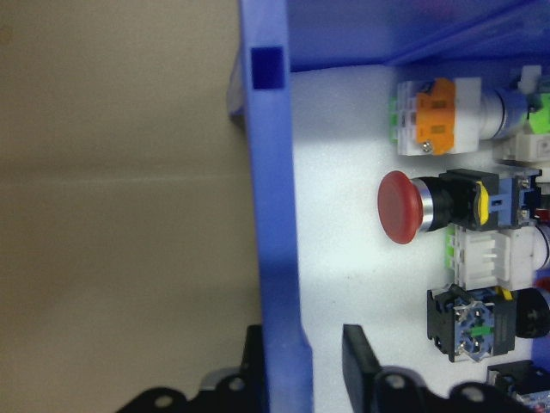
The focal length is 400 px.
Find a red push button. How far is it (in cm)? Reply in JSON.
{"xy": [404, 207], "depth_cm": 19.9}
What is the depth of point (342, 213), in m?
0.23
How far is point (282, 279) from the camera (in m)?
0.12
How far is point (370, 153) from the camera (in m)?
0.22
